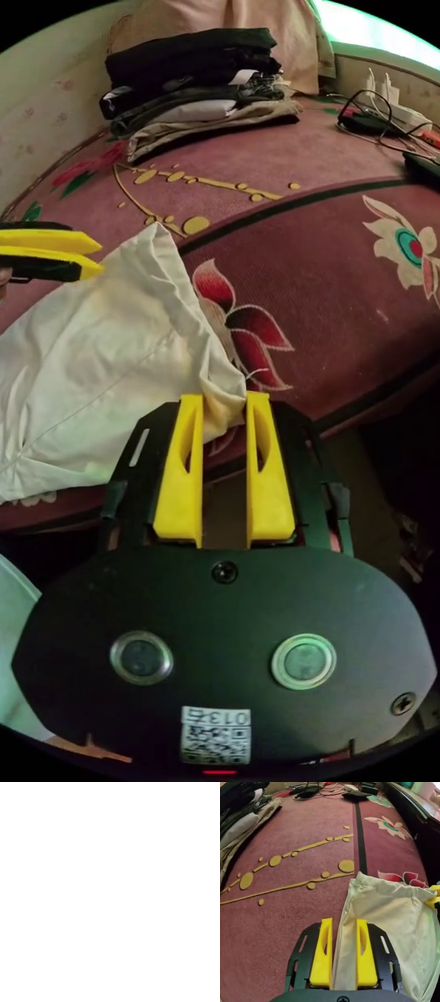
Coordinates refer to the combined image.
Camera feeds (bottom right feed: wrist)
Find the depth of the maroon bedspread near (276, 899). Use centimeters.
Approximately 20.4 centimeters
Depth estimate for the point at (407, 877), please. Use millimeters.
Approximately 213 millimeters
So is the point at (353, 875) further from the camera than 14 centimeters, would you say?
Yes
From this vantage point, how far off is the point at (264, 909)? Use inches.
Approximately 7.9 inches
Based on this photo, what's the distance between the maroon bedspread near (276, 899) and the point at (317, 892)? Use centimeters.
Approximately 8.8 centimeters
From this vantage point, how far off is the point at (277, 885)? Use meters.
Approximately 0.216 meters
